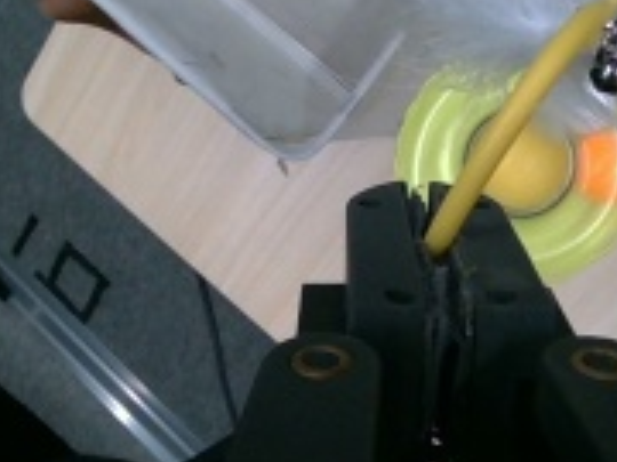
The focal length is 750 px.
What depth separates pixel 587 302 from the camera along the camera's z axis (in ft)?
1.577

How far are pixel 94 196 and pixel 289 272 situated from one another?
3.006 feet

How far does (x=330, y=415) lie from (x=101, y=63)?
56.7 cm

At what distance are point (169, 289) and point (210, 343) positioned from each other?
0.405 ft

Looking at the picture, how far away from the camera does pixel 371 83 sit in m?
0.313

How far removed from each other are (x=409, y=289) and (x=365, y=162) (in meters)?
0.435

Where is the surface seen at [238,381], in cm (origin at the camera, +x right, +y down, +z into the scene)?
(-12.3, 26.9, 134.8)

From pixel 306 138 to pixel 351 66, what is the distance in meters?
0.149

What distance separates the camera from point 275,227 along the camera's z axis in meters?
0.558

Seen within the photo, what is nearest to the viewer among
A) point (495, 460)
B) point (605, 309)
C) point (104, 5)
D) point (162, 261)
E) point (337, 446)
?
point (337, 446)

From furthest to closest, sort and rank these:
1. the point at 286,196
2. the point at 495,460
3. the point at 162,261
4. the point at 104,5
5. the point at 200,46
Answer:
the point at 162,261 > the point at 286,196 > the point at 200,46 > the point at 104,5 > the point at 495,460

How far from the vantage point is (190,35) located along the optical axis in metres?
0.391

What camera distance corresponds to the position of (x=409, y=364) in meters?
0.087

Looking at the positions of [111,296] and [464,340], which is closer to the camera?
[464,340]

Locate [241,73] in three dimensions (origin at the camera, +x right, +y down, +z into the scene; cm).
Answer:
(-3.6, -8.6, 40.4)

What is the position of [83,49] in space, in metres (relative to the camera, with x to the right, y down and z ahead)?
(-0.176, -0.144, 0.594)

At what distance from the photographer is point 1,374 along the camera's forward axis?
1.543 metres

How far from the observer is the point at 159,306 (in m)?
1.379

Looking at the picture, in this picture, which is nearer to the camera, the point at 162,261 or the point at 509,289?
the point at 509,289

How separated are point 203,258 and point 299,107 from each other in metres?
0.199

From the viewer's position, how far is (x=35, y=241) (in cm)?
146.0

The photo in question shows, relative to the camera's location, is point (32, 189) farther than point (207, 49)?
Yes

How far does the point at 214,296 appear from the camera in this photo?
1329mm
